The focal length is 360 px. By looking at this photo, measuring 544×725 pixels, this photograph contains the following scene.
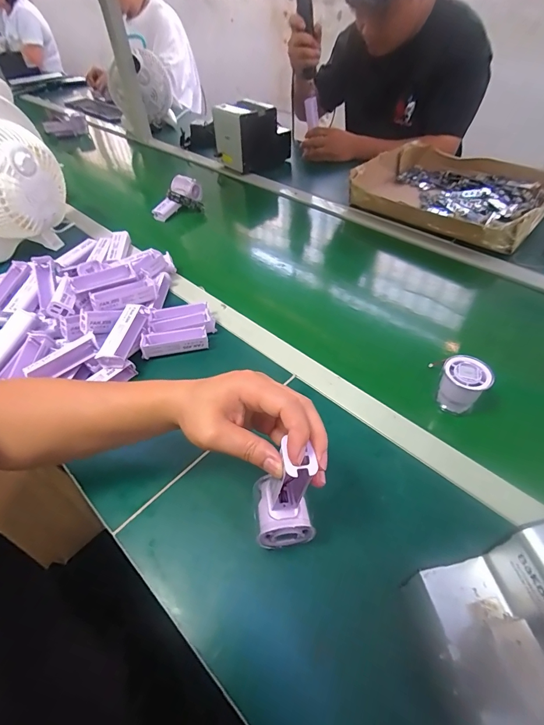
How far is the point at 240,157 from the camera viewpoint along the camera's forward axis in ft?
3.28

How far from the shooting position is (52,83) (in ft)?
6.31

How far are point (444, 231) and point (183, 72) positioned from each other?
1518 millimetres

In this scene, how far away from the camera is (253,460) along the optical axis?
29.8cm

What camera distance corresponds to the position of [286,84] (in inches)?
91.76

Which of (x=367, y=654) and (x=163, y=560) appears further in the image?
(x=163, y=560)

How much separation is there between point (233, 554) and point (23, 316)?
484 mm

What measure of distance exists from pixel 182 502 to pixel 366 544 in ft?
0.68

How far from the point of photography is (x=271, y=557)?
380 mm

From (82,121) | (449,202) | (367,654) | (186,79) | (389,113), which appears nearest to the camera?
(367,654)

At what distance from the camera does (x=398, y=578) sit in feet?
1.17

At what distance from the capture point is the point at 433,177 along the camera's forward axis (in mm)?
942

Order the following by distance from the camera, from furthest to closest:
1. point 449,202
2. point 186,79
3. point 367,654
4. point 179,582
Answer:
point 186,79 > point 449,202 > point 179,582 > point 367,654

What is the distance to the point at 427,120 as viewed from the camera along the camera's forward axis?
3.492 ft

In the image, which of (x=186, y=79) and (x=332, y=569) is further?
(x=186, y=79)

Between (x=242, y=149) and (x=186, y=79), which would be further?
(x=186, y=79)

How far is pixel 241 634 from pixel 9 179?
80.6 cm

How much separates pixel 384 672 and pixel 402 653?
0.02 metres

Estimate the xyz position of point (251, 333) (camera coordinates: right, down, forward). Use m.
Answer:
(-0.033, -0.047, 0.598)

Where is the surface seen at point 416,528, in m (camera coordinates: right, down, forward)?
(0.152, 0.174, 0.382)

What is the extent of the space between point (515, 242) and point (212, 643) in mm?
797

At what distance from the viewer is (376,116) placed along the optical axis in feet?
3.82

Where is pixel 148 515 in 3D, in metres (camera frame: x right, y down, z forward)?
(-0.138, 0.172, 0.407)
